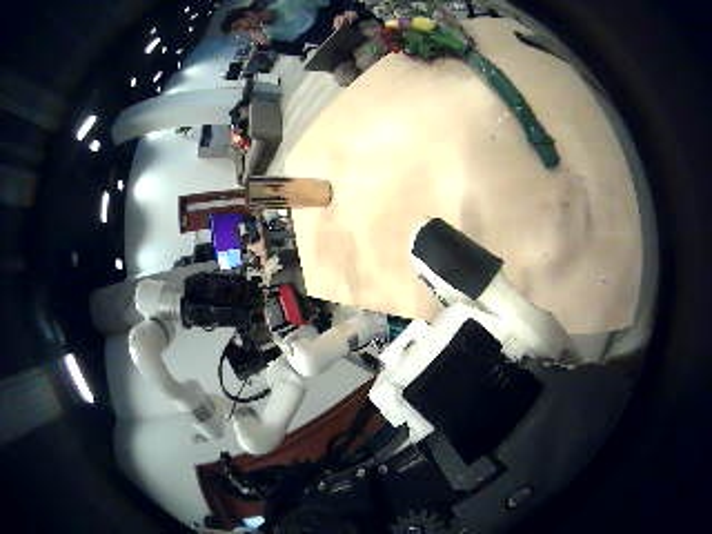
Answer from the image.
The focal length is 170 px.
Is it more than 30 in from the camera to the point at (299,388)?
no
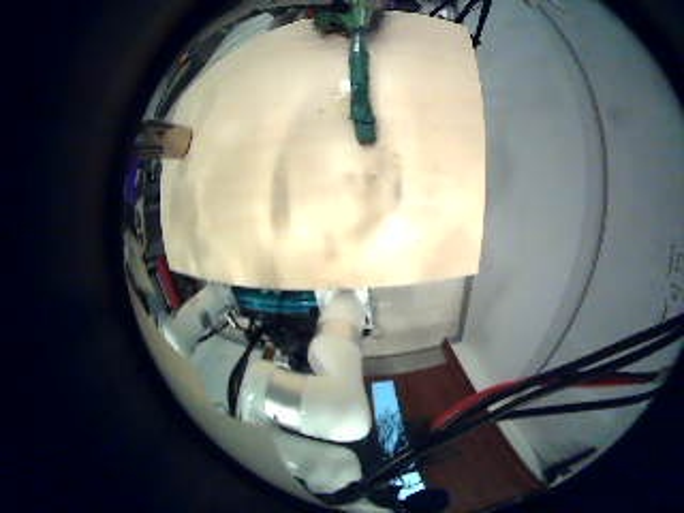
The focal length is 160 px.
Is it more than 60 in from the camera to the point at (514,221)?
no
